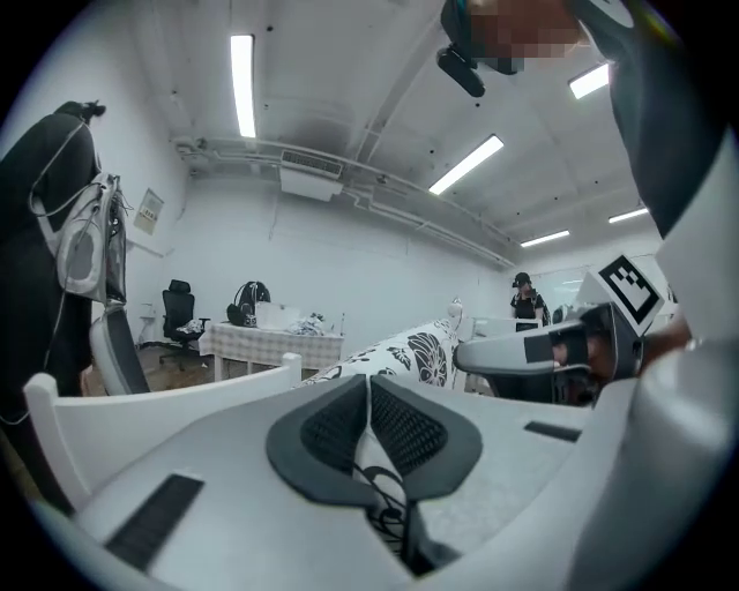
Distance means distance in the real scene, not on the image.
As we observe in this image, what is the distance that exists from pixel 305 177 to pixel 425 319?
3.597 m

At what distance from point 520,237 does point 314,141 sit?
630.1cm

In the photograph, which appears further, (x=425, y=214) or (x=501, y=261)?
(x=501, y=261)

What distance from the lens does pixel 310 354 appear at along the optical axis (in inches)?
51.76

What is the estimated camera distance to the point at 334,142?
228.2 cm

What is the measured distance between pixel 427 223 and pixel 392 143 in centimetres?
163.6

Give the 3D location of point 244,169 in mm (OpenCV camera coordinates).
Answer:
(-2237, -2208, 2354)

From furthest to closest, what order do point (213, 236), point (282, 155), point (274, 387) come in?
point (213, 236) → point (282, 155) → point (274, 387)

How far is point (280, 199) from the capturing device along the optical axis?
2776 mm

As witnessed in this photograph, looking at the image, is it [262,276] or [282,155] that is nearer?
[282,155]

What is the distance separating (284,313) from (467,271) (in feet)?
15.891

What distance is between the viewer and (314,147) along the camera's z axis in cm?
234.8

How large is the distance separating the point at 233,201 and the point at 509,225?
267.96 inches

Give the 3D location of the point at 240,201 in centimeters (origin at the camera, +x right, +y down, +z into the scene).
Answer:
(-225.9, -160.6, 247.3)

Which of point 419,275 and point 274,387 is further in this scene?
point 419,275

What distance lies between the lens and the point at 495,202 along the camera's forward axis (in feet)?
11.520

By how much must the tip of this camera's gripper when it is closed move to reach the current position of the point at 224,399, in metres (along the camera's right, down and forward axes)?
(-0.187, 0.078, 0.051)

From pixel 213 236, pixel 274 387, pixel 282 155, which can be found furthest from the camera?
pixel 213 236

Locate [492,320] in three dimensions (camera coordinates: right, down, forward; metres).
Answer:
(1.332, 0.295, 1.709)

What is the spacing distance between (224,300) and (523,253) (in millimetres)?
7644

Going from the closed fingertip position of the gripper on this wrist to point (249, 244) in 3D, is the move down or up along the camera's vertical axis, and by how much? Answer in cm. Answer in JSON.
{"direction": "up", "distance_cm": 86.9}

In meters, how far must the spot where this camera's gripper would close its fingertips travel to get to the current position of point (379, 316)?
3.323

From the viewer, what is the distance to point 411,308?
373.7 cm

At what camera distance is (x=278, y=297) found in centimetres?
269.0

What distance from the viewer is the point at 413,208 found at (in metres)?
3.619

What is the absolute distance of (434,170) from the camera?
2908mm

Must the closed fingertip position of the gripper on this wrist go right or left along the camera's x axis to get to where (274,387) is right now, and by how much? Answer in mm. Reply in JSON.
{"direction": "left", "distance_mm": 161}
